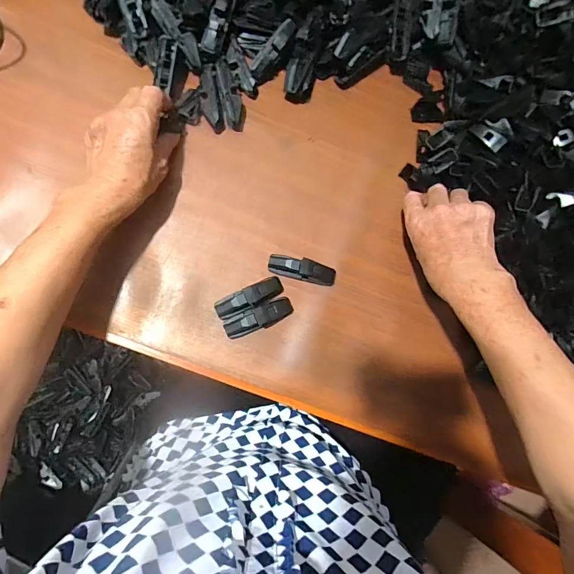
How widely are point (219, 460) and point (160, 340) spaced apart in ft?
0.44

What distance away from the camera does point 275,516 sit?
0.976ft

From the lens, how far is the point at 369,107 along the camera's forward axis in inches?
18.00

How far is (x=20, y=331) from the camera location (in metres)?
0.27

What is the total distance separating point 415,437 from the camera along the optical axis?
403 mm

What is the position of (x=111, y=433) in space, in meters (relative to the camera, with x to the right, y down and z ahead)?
(-0.380, 0.317, 0.796)

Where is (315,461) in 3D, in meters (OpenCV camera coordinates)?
(0.032, 0.194, 0.408)

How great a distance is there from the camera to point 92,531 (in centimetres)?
27.8

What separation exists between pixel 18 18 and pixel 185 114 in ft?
0.69

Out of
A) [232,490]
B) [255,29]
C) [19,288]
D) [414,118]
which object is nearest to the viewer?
[19,288]

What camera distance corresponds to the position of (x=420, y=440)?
0.40 m

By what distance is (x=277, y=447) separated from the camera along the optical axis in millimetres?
404

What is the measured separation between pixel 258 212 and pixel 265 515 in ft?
0.95

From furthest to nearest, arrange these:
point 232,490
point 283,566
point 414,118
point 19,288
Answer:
1. point 414,118
2. point 232,490
3. point 19,288
4. point 283,566

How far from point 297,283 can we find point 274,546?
0.794 ft

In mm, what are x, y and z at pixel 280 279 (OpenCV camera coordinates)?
(-8, -8, 409)

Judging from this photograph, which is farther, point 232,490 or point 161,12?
point 161,12

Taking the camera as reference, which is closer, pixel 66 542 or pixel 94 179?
pixel 66 542

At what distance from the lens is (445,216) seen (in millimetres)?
354

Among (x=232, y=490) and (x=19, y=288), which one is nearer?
(x=19, y=288)

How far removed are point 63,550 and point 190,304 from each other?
0.22 m

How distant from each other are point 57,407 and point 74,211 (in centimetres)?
66.0

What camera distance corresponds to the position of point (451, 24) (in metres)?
0.42
